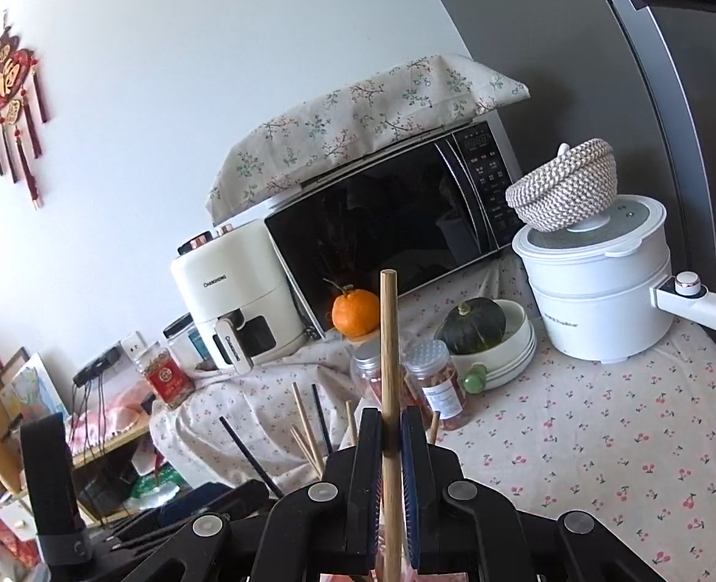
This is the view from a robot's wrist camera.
Is the point at (126, 195) located more distant from the camera compared to the point at (117, 569)? yes
Is the point at (423, 30) located more distant from the camera compared to the point at (318, 521)? yes
Is the point at (642, 301) located more distant from the camera compared to the point at (454, 542)? yes
Give me the depth of the point at (360, 556). Roughly is fine. 0.06 m
How long would a straight line from the point at (360, 556) to the point at (454, 542) be? Roughly is fine. 0.02 m
